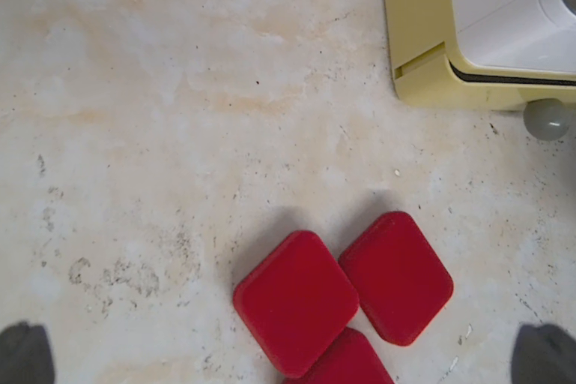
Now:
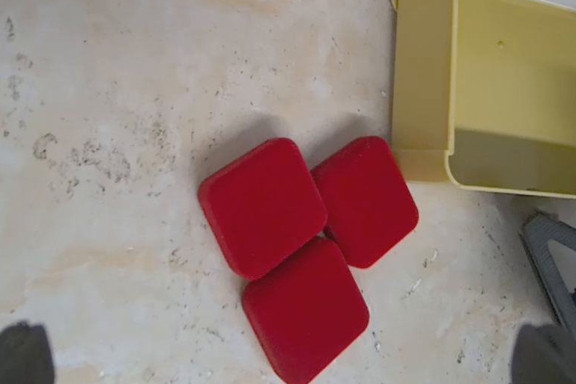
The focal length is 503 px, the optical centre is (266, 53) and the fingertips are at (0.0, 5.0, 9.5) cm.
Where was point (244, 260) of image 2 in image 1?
[284, 356]
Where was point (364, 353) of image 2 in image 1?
out of view
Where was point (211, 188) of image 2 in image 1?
[245, 288]
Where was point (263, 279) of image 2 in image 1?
[301, 376]
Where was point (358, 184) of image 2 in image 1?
[386, 262]
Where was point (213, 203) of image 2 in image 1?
[246, 304]
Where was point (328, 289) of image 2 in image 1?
[362, 379]
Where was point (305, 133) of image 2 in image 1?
[324, 223]
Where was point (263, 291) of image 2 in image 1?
out of view
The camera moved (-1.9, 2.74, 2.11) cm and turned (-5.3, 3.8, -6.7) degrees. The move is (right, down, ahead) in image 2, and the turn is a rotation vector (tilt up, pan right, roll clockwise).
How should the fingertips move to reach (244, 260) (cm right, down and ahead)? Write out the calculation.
Same point in image 1: (284, 356)
Lens distortion: small, but non-square pixels can throw off triangulation
Depth ≈ 25.6 cm
Right of the camera ≈ -1.1 cm
Down from the camera ≈ 9.8 cm
From the fingertips = (right, down, depth) - fingertips = (-1.1, 9.8, 25.6) - (0.0, 5.0, 9.5) = (-1.1, 4.8, 16.1) cm
Between the fingers? no
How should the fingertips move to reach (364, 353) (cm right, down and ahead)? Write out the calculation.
Same point in image 1: out of view, so can't triangulate
Depth ≈ 29.9 cm
Right of the camera ≈ 5.8 cm
Down from the camera ≈ 16.6 cm
From the fingertips = (right, down, depth) - fingertips = (5.8, 16.6, 29.9) - (0.0, 5.0, 9.5) = (5.8, 11.6, 20.4) cm
Between the fingers? no
